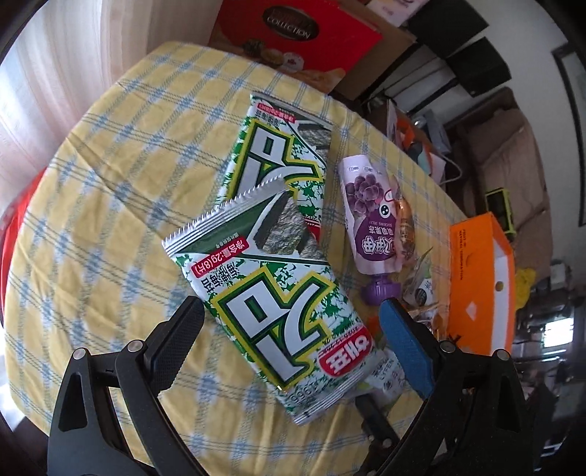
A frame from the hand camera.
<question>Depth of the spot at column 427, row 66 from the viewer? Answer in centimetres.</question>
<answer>Close to 57.6 centimetres.</answer>
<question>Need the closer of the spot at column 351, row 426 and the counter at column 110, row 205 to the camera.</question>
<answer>The counter at column 110, row 205 is closest.</answer>
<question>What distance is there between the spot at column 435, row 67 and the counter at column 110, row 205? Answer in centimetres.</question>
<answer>Just about 103.9 centimetres.</answer>
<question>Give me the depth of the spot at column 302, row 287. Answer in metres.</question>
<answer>Roughly 0.123 metres from the viewpoint.</answer>
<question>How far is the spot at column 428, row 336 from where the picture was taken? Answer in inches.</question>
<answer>That's 2.8 inches.</answer>
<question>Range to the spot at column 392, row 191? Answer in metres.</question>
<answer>The camera is 0.181 metres from the spot at column 392, row 191.</answer>
